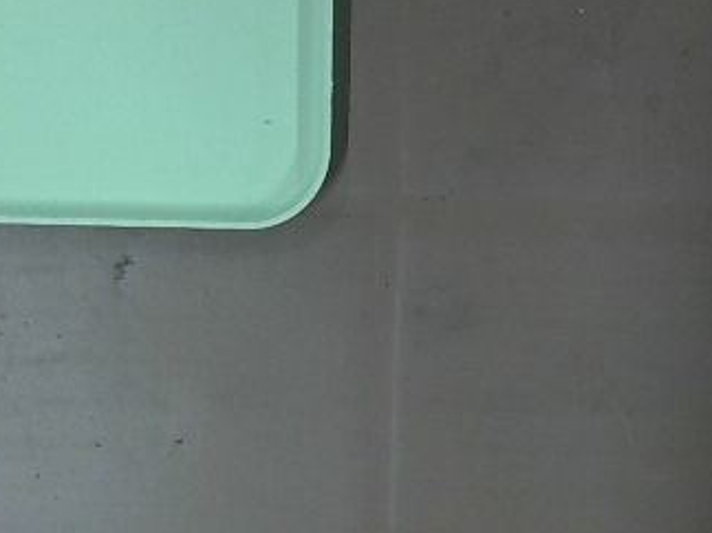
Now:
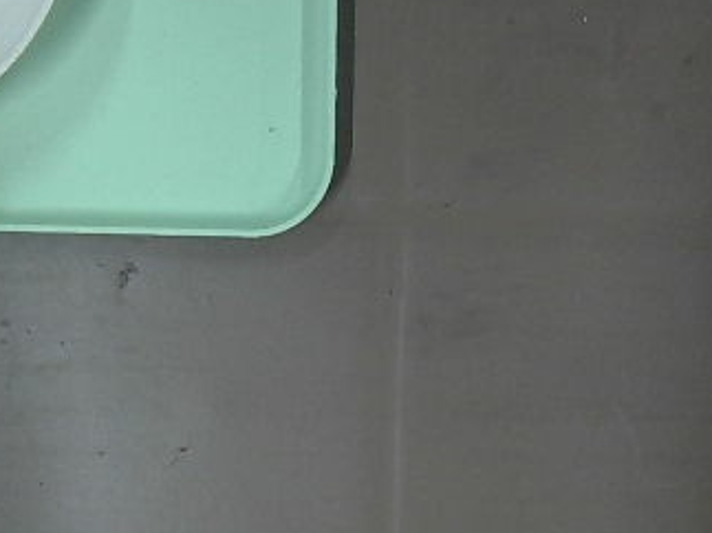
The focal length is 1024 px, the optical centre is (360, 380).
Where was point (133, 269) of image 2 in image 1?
[129, 261]
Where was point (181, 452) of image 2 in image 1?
[178, 444]
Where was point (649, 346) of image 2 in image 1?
[645, 339]
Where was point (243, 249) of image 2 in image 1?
[240, 242]
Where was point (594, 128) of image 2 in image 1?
[590, 121]
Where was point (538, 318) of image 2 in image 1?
[535, 310]
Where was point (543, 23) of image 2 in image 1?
[539, 15]
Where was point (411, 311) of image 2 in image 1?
[407, 303]
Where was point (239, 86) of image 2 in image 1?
[235, 79]
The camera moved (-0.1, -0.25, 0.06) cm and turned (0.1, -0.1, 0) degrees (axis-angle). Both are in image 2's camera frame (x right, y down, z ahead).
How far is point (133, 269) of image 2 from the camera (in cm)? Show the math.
Same point in image 1: (129, 261)
Lens distortion: small
With the camera's turn undone = (129, 261) rotated by (-0.1, 0.1, 0) degrees = (131, 263)
Parallax in y = 263 - 269 = -6 px, too small to triangulate
Estimated depth ≈ 44.7 cm
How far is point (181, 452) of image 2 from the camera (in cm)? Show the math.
Same point in image 1: (178, 444)
Lens distortion: small
With the camera's turn undone = (178, 444) rotated by (-0.1, 0.1, 0) degrees = (180, 446)
Parallax in y = 446 - 452 = -6 px, too small to triangulate
Estimated depth ≈ 46.4 cm
